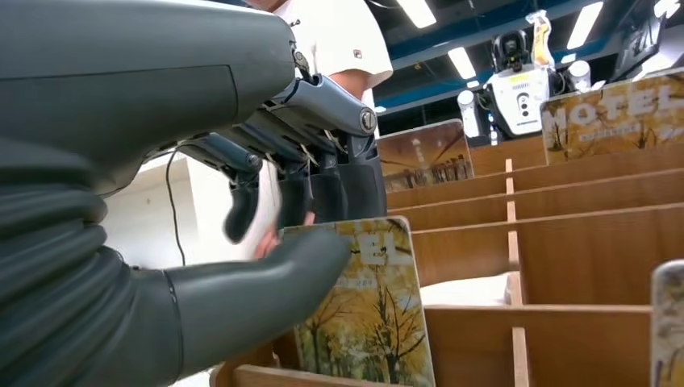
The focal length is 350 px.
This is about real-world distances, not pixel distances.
the point at column 492, row 132 distance from the point at column 562, row 85 = 1.3 feet
the point at column 492, row 132 observed depth = 5.9 feet
camera depth of the point at column 478, row 134 = 6.0 feet
